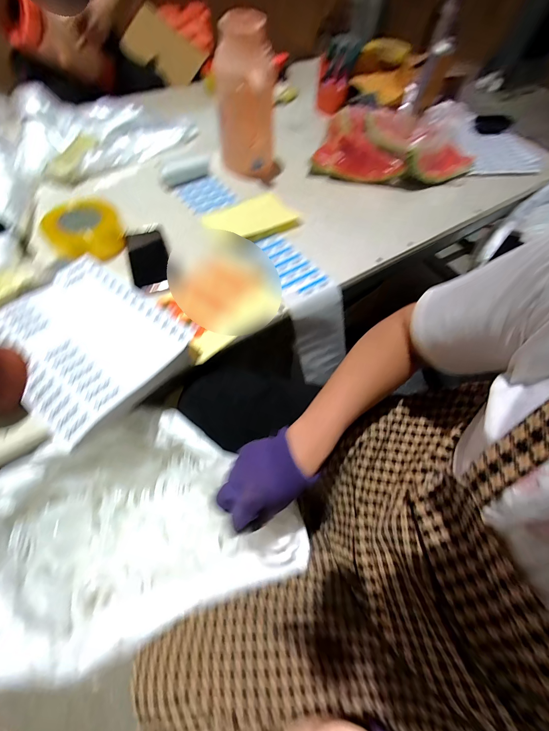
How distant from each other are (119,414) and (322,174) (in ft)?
2.348

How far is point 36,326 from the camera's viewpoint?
43.5cm

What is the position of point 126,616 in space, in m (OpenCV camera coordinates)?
(-0.174, 0.296, 0.346)

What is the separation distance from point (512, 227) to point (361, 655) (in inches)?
39.64

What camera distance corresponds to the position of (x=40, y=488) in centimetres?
42.0

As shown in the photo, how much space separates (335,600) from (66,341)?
504 millimetres

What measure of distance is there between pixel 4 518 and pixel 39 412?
0.149 metres

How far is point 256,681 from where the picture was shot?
0.307 metres

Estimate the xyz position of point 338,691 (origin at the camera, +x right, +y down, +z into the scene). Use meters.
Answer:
(0.066, 0.338, 0.306)

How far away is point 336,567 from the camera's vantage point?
1.333 ft

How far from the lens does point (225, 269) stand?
0.565m

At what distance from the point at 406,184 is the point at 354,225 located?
14.5 cm

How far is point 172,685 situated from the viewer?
1.022 feet

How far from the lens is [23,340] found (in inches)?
16.64

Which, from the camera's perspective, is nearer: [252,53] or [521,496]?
[521,496]

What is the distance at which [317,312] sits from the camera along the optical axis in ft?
1.792

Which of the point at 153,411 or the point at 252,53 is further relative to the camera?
the point at 252,53

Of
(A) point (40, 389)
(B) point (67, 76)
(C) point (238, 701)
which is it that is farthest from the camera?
(B) point (67, 76)

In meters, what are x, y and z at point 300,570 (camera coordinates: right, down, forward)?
(0.034, 0.273, 0.394)

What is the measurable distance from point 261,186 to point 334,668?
864 mm

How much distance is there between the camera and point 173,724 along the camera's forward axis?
0.298m

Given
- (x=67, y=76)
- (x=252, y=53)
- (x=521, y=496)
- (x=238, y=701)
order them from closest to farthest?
(x=521, y=496)
(x=238, y=701)
(x=252, y=53)
(x=67, y=76)

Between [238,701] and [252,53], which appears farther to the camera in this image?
[252,53]
